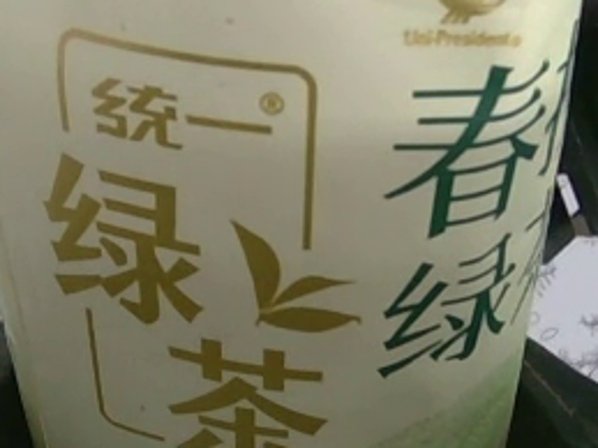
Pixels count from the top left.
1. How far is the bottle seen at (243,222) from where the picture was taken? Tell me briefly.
From the viewpoint of this photo, the bottle seen at (243,222) is 74 millimetres away.
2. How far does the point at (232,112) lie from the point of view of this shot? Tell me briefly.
The range from the camera to the point at (232,112) is 69 millimetres.
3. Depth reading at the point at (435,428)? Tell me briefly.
Along the camera's viewing axis, the point at (435,428) is 90 millimetres out.
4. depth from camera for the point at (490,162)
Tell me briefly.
The point at (490,162) is at a depth of 75 millimetres.
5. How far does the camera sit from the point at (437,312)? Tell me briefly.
Relative to the camera, the point at (437,312) sits at a depth of 82 millimetres.
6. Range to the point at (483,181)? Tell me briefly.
Seen from the camera, the point at (483,181) lies at a depth of 76 millimetres.
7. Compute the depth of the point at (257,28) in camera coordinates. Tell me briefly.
The range from the camera to the point at (257,28) is 65 millimetres.
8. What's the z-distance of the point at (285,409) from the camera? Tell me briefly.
Relative to the camera, the point at (285,409) sits at a depth of 84 millimetres.
